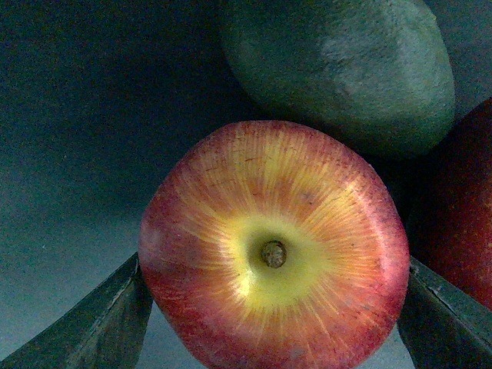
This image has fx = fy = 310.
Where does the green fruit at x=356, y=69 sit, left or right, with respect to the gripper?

Right.

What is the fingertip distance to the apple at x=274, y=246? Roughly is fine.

Approx. 3 cm.

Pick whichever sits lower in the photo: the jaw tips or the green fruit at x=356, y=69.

The jaw tips.

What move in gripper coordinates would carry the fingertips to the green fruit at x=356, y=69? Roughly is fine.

2 cm right / 6 cm up / 1 cm forward.

